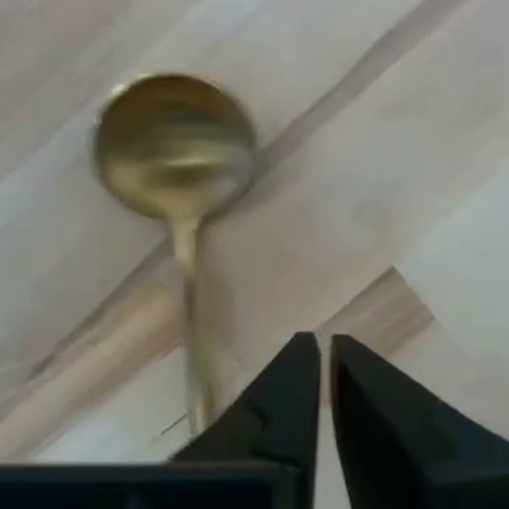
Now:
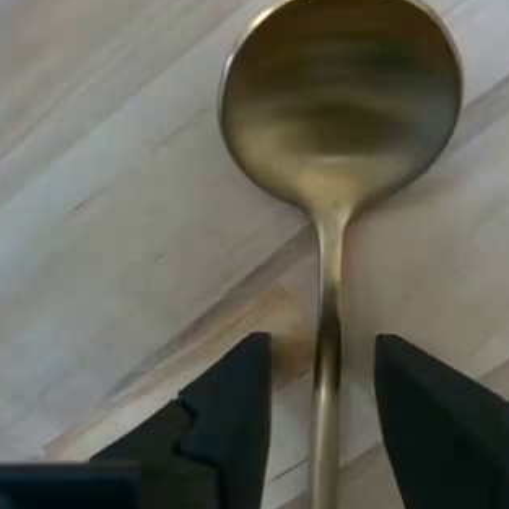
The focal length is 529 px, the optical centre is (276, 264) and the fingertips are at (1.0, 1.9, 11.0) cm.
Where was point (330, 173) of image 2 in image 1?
[180, 193]
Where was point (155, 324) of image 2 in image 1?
[63, 316]
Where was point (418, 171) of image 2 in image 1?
[241, 190]
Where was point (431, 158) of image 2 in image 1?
[248, 181]
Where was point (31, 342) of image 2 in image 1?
out of view
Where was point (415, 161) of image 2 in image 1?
[237, 181]
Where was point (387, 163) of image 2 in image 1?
[219, 184]
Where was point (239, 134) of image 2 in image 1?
[112, 171]
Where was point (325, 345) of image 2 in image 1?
[191, 319]
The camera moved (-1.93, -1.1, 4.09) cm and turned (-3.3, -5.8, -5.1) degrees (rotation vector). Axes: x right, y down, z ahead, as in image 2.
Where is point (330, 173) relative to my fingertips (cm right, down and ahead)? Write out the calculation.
In image 1: (180, 193)
Lens distortion: small
With the camera's turn undone = (180, 193) rotated by (3.3, 5.8, 5.1) degrees = (242, 157)
Shift in x = 242 - 330 = -88 px
Pixels from centre = 242 - 276 = -34 px
Depth = (focal length * move right - pixels from centre * move ahead) / shift = (529 * (-1.93) - (-34) * 4.09) / (-88) = (-1020.97 - (-139.06)) / (-88) = -881.91 / (-88) = 10.0 cm
Right of the camera = (x - centre x) * depth / focal length = (330 - 276) * 10.0 / 529 = 1.0 cm
Down from the camera = (y - centre y) * depth / focal length = (173 - 264) * 10.0 / 529 = -1.7 cm
From the fingertips = (right, down, depth) - fingertips = (1.0, -1.7, 10.0) - (1.0, 1.9, 11.0) = (0.0, -3.6, -1.0) cm
If I closed now, would that point be between the fingertips? no
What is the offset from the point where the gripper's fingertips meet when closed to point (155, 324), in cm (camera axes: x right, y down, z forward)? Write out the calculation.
In image 1: (63, 316)
Lens distortion: small
With the camera's turn undone = (63, 316) rotated by (3.3, 5.8, 5.1) degrees = (121, 268)
Shift in y = 268 - 324 = -56 px
Pixels from centre = 268 - 264 = 4 px
Depth = (focal length * move down - pixels from centre * move ahead) / shift = (529 * (-1.1) - 4 * 4.09) / (-56) = (-581.9 - 16.36) / (-56) = -598.26 / (-56) = 10.7 cm
Right of the camera = (x - centre x) * depth / focal length = (155 - 276) * 10.7 / 529 = -2.4 cm
Down from the camera = (y - centre y) * depth / focal length = (324 - 264) * 10.7 / 529 = 1.2 cm
From the fingertips = (right, down, depth) - fingertips = (-2.4, 1.2, 10.7) - (1.0, 1.9, 11.0) = (-3.4, -0.7, -0.3) cm
If I closed now, would that point be between the fingertips? maybe
